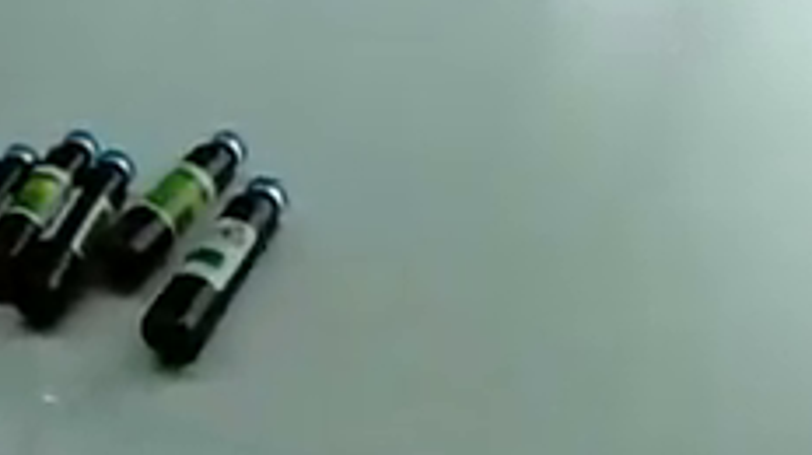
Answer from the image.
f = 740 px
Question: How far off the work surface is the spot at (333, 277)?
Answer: It's 0 mm up.

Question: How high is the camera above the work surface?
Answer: It's 154 mm up.

